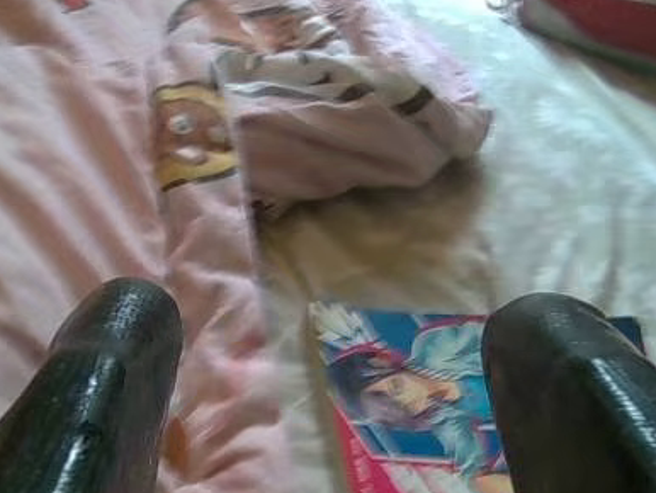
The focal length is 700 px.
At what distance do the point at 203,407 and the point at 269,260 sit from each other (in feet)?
0.48

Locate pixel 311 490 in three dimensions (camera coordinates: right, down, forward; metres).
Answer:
(-0.008, 0.106, 0.293)

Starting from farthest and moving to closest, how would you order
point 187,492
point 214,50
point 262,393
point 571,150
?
1. point 571,150
2. point 214,50
3. point 262,393
4. point 187,492

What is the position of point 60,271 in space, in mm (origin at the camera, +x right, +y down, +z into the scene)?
(-107, 10, 266)

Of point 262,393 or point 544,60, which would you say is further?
point 544,60

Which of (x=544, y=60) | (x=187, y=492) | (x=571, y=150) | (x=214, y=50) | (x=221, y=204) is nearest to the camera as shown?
(x=187, y=492)

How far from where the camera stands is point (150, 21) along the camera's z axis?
61.1 centimetres

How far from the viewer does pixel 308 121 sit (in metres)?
0.43

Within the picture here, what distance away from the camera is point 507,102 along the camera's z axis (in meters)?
0.76

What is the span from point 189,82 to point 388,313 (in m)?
0.18

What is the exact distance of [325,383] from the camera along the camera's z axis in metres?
0.34

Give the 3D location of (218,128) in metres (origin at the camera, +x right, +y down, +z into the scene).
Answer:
(-0.062, -0.065, 0.385)

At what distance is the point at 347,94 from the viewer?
446 mm

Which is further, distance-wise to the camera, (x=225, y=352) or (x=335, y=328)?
(x=335, y=328)

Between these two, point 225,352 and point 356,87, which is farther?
point 356,87

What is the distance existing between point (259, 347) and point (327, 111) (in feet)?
0.58

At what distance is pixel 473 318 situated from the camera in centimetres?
41.6

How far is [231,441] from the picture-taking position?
0.28 metres

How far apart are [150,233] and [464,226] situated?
0.27 metres

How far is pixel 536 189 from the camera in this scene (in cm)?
60.8

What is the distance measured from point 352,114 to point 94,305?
1.183ft

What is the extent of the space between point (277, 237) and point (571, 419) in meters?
0.37

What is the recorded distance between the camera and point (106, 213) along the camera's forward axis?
316 millimetres
